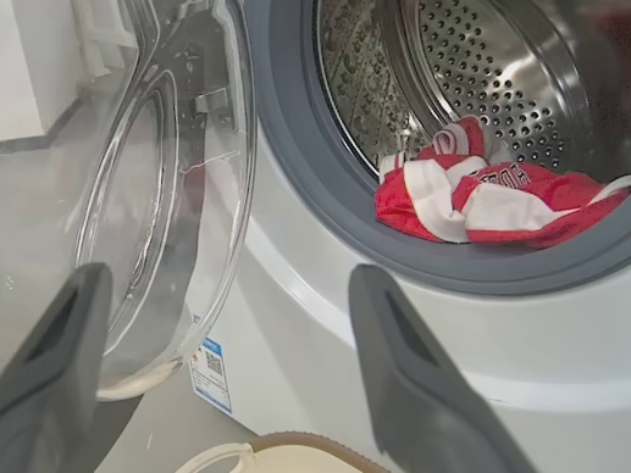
> The point at (322, 289): less than 100 cm from camera?
yep
> The point at (241, 451): less than 30 cm from camera?
nope
> The point at (324, 216): less than 30 cm from camera?
nope
> The point at (442, 48): less than 50 cm from camera?
nope
> The point at (603, 462): less than 100 cm from camera?
yep
> The point at (587, 223): less than 17 cm from camera?
nope
> What distance is there between the point at (442, 48) and the point at (274, 174)? [cm]
37.4
